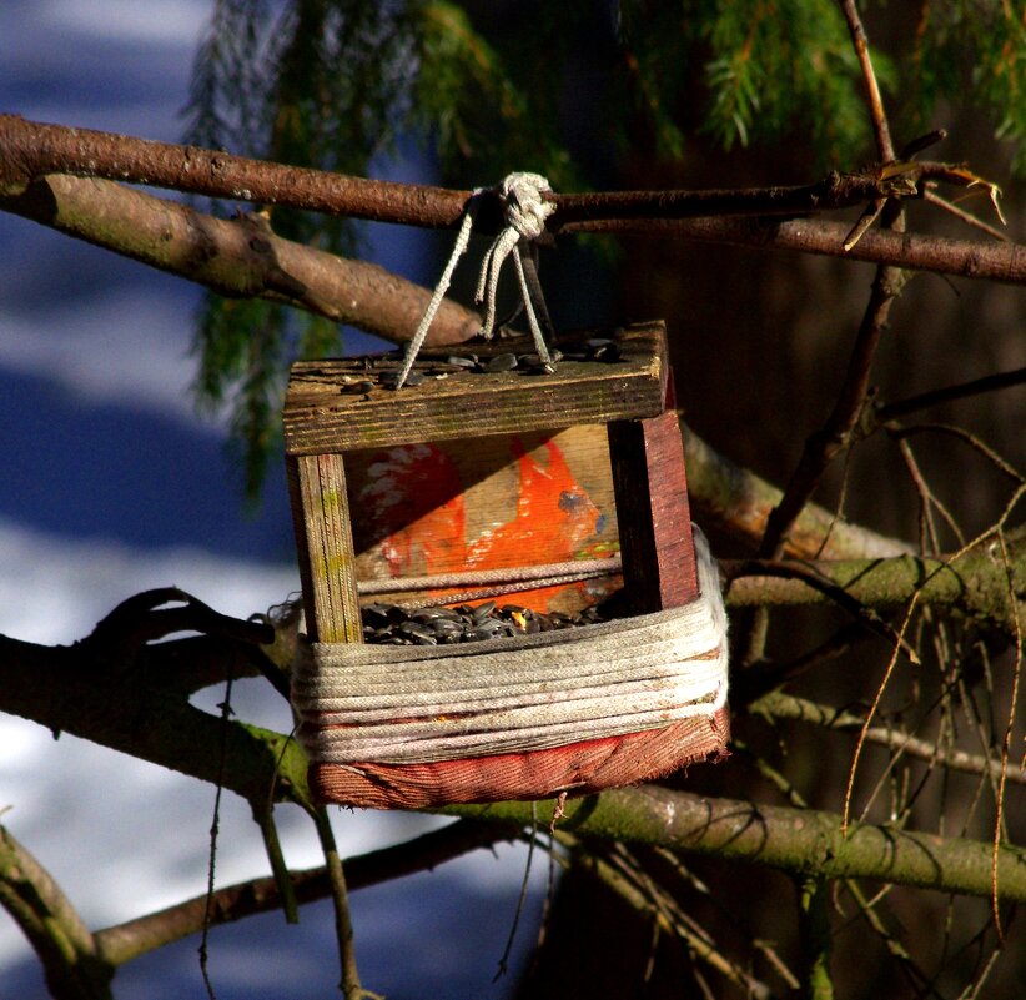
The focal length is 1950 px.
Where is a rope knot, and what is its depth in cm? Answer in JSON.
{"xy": [508, 241], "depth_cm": 63.5}
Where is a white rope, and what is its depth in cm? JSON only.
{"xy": [517, 686], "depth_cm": 61.3}
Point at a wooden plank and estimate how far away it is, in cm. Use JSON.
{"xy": [471, 398], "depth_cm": 60.5}
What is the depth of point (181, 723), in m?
0.81
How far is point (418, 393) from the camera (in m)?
0.61
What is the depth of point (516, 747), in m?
0.62
